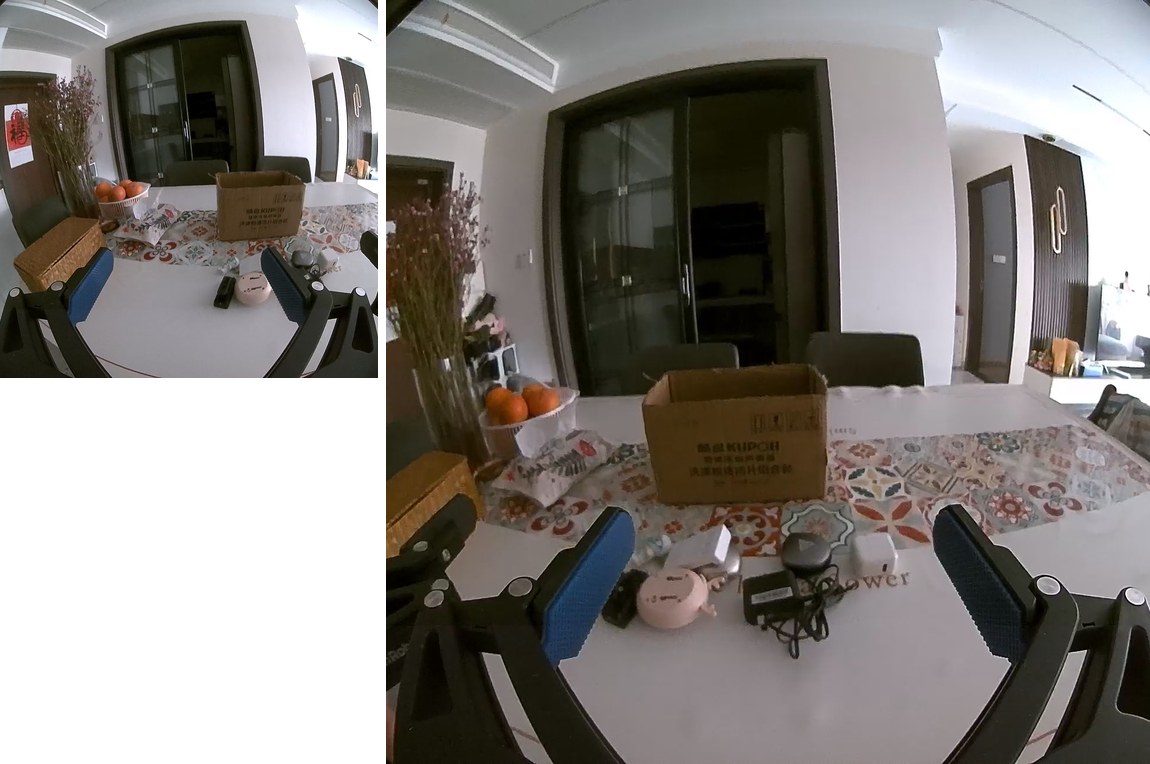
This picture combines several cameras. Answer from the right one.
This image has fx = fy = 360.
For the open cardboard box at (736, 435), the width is 22.8 centimetres.
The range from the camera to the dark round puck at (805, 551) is 35.6 centimetres.
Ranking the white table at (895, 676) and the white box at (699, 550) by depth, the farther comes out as the white box.
